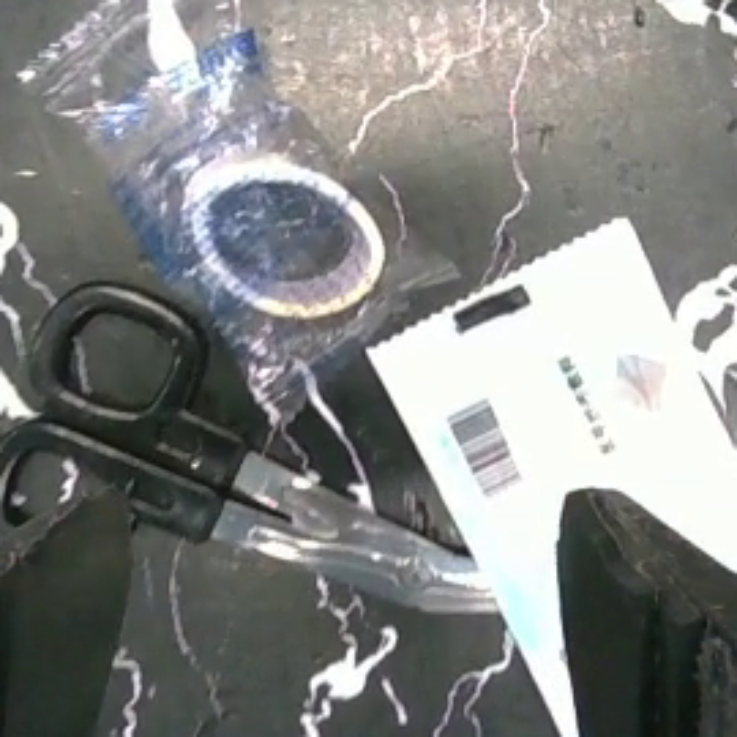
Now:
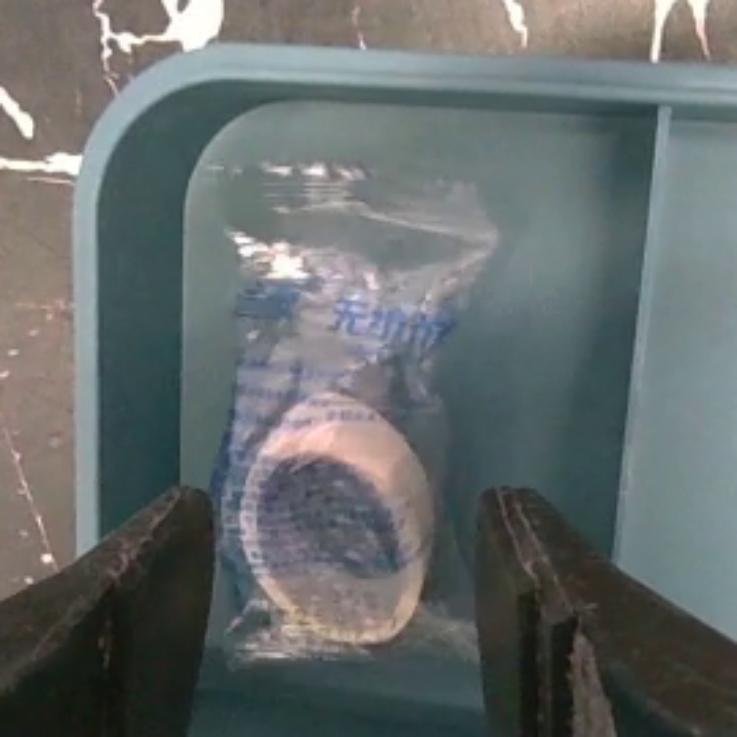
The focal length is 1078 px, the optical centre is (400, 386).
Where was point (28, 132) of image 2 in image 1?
out of view
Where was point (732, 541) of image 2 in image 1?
out of view
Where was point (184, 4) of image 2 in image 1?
out of view
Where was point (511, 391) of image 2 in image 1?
out of view
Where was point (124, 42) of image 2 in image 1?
out of view
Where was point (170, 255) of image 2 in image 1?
out of view
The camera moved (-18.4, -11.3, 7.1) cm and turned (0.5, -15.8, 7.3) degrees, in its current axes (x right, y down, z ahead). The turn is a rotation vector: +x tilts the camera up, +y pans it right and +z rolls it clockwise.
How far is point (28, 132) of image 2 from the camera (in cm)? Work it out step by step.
Match in image 1: out of view, so can't triangulate
Depth by eye ≈ 17.7 cm
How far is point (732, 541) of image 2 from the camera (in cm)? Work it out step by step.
Match in image 1: out of view, so can't triangulate
Depth by eye ≈ 16.5 cm
